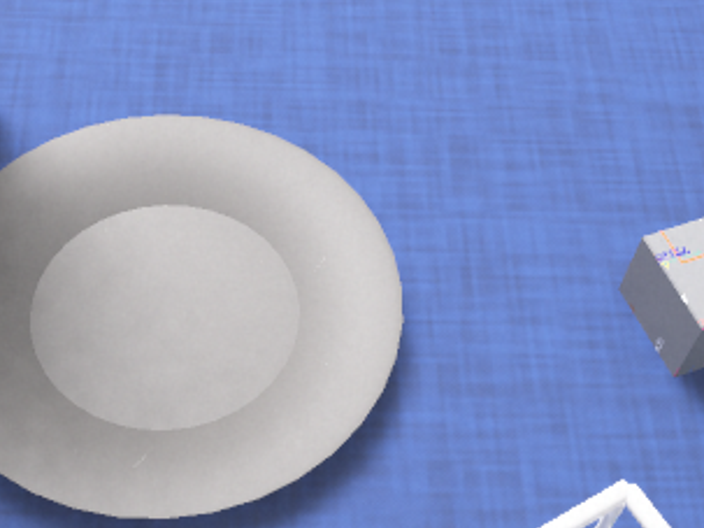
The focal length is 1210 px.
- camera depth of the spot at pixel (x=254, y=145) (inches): 21
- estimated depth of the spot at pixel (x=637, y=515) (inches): 12
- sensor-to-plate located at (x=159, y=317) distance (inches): 19
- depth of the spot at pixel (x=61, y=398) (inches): 18
